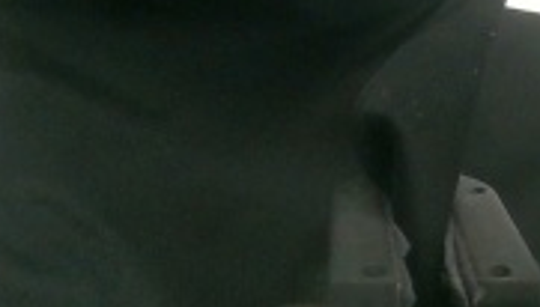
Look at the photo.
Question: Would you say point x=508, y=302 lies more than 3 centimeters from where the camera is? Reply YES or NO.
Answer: YES

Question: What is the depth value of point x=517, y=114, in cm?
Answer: Close to 21.1 centimeters.

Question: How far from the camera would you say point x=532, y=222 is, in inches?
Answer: It's roughly 7.4 inches from the lens.

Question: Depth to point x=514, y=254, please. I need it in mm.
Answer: Looks like 81 millimeters.

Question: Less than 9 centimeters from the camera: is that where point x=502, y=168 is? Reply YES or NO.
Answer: NO

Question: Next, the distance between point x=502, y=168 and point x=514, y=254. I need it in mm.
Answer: Roughly 127 millimeters.

